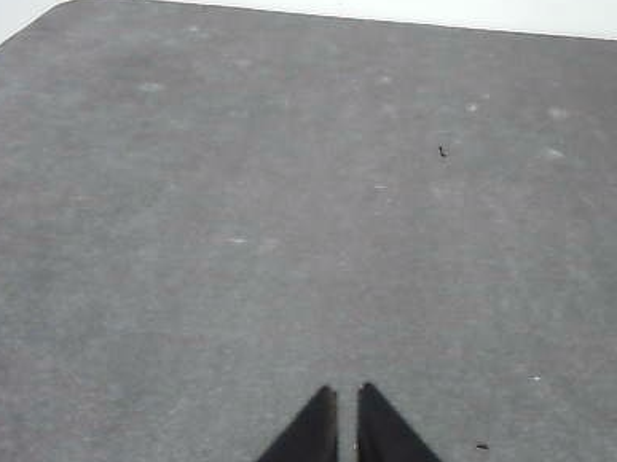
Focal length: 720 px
- depth to the surface at (80, 430): 26.8 cm
- 3D distance between the surface at (0, 321) and the surface at (26, 214): 8.6 cm
- 3D distance between the surface at (251, 96) and the surface at (80, 430): 31.7 cm
- estimated 3D distance, the surface at (589, 137) to the surface at (555, 373): 25.3 cm
- distance from camera to the surface at (265, 211): 40.0 cm
- estimated depth of the surface at (251, 96): 53.2 cm
- sensor-to-surface at (26, 214) distance: 38.7 cm
